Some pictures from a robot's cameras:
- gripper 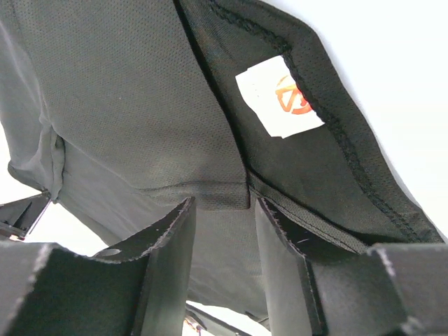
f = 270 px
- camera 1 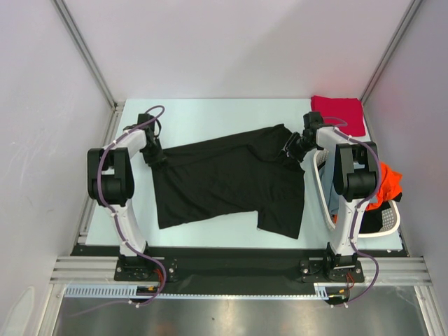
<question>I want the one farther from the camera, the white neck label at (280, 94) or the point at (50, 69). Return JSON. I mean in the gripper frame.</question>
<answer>{"result": "point at (50, 69)"}</answer>
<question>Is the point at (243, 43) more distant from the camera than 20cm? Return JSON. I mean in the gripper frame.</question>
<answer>{"result": false}</answer>
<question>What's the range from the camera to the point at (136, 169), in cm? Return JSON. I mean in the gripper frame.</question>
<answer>{"result_cm": 19}</answer>
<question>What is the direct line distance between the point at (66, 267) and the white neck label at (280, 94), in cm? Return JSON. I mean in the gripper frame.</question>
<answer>{"result_cm": 9}</answer>
